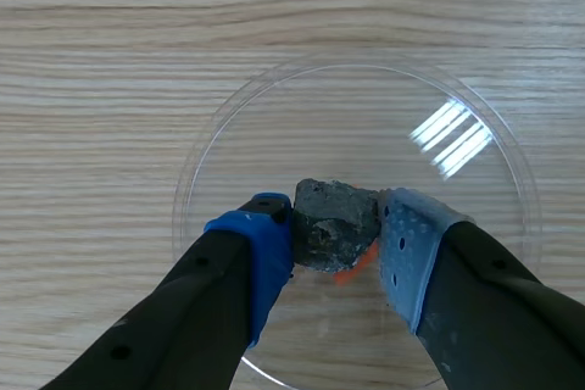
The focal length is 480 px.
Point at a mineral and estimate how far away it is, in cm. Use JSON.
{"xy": [332, 222], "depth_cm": 13.6}
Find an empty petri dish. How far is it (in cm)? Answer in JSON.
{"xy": [301, 118], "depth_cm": 13.8}
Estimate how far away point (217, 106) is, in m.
0.141
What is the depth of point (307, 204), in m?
0.138
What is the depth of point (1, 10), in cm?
15.2
